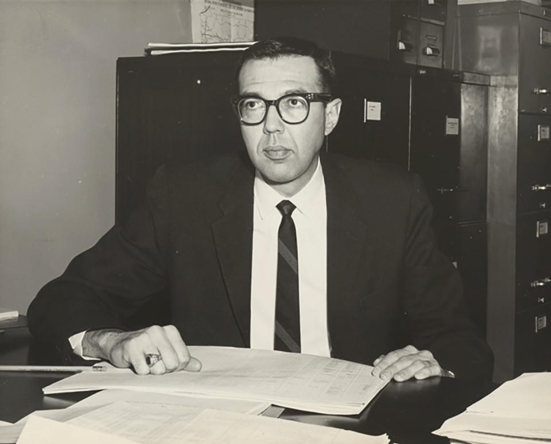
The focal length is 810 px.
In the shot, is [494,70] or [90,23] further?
[494,70]

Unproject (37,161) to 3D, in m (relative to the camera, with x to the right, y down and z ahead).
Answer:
(-0.71, -0.18, 2.42)

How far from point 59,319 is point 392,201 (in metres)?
0.84

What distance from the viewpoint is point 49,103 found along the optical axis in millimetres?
2447

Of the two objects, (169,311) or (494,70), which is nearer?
(169,311)

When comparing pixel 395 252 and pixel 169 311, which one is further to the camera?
pixel 169 311

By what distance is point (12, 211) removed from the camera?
237cm

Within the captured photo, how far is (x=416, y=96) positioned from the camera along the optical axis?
3.07 metres

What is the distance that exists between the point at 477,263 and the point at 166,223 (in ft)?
6.79

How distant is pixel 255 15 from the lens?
314cm

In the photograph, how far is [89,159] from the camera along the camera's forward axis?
2.62m

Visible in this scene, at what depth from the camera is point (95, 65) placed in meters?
2.61

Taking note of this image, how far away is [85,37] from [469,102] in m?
1.77

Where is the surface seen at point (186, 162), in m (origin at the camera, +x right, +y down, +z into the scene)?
(-0.23, -0.15, 2.06)

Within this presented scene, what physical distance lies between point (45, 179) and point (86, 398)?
1.39 metres

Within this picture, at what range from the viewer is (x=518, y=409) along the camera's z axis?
112cm

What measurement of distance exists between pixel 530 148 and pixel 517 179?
0.21 metres

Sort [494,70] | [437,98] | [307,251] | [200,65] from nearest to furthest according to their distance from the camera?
[307,251], [200,65], [437,98], [494,70]

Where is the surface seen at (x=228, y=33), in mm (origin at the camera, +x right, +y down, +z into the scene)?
(-176, -711, 3051)

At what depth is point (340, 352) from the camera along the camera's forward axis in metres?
1.88

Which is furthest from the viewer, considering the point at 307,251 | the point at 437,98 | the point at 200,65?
the point at 437,98

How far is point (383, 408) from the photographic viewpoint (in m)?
1.18

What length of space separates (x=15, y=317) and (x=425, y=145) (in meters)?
1.86
